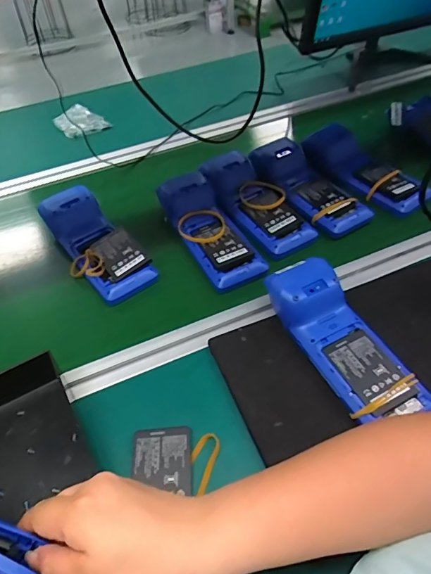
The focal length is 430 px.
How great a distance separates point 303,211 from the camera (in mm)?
655

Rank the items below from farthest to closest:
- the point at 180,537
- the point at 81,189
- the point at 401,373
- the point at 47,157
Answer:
the point at 47,157 > the point at 81,189 > the point at 401,373 > the point at 180,537

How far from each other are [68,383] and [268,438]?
236 millimetres

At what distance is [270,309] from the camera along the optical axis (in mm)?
530

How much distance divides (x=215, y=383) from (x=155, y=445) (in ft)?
0.305

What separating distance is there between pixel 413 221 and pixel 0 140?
2.666 ft

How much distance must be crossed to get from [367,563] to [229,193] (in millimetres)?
505

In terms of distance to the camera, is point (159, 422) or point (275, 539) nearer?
point (275, 539)

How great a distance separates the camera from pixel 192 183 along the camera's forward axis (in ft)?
2.180

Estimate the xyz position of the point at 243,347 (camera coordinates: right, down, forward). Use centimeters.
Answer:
(3.3, 7.1, 50.4)

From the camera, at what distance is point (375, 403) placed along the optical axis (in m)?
0.432

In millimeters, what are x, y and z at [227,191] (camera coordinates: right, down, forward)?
(18, -148, 669)

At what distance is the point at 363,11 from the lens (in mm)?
816

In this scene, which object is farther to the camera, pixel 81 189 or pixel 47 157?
pixel 47 157

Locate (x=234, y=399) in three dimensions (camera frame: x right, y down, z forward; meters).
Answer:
(0.021, 0.123, 0.467)

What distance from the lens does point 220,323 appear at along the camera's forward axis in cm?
54.4

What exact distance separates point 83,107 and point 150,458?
753 mm

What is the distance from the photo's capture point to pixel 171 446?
1.423ft

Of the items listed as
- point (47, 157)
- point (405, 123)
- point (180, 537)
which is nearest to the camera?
point (180, 537)

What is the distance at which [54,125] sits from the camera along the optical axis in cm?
86.8

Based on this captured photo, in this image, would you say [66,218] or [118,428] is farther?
[66,218]

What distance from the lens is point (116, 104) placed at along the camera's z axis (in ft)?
2.740

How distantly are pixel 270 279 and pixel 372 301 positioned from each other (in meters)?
0.147
